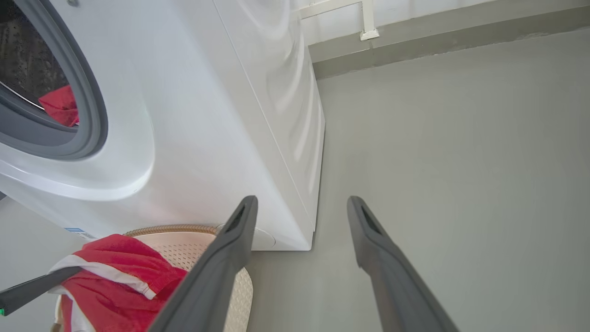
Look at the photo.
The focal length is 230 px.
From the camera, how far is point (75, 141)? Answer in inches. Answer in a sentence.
The estimated depth of point (75, 141) from the camera is 12 in.
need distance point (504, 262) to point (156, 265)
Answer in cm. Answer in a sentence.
Between point (504, 262) and point (156, 265), the distance is 52 cm.
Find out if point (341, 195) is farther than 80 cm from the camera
no
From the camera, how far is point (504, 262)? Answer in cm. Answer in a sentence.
Relative to the camera, point (504, 262) sits at a depth of 34 cm.
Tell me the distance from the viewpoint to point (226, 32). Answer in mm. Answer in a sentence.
From the viewpoint of this photo, point (226, 32) is 206 mm away.
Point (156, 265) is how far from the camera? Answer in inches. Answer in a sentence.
From the viewpoint of this photo, point (156, 265) is 12 in away.
